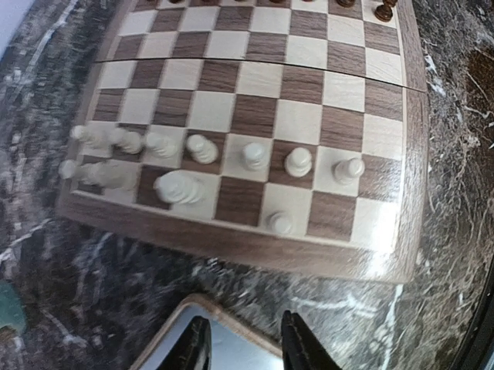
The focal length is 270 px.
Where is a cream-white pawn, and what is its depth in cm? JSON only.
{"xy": [203, 149], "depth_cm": 16.1}
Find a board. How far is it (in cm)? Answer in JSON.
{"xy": [292, 75], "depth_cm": 17.7}
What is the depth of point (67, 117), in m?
0.233
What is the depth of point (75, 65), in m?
0.241
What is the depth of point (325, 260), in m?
0.161
